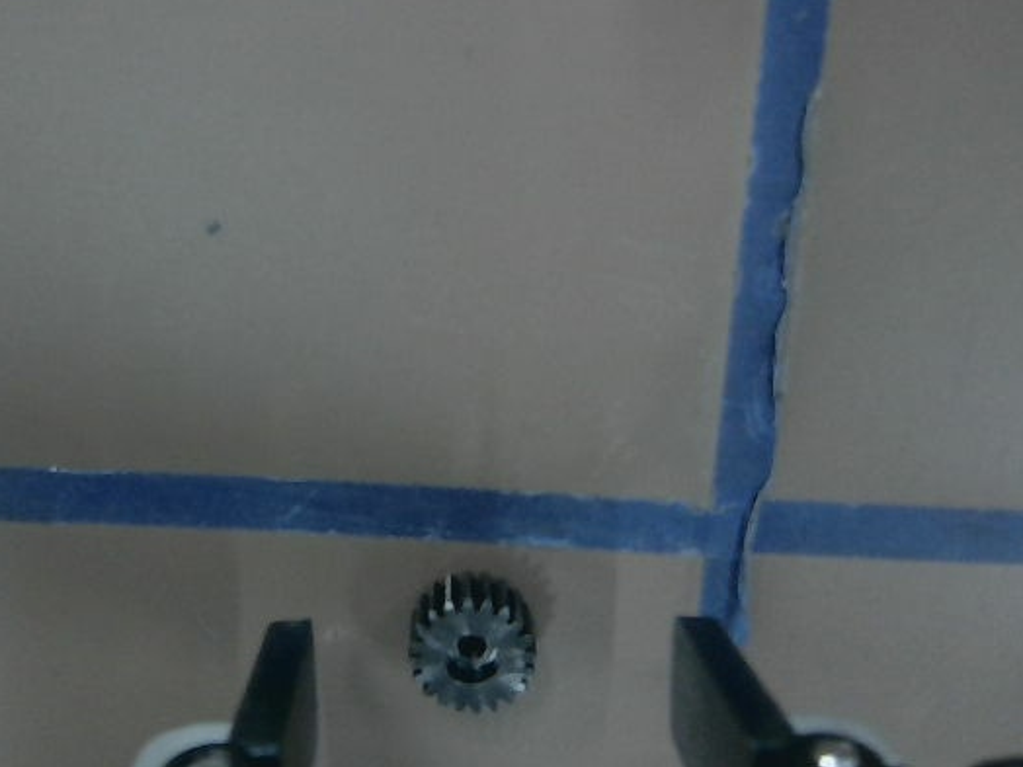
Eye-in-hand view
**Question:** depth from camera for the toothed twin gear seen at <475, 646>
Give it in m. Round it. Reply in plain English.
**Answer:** Relative to the camera, the toothed twin gear seen at <475, 646> sits at a depth of 0.16 metres.

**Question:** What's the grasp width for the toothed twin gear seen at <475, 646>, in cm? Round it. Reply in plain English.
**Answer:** The width across the toothed twin gear seen at <475, 646> works out to 2 centimetres.

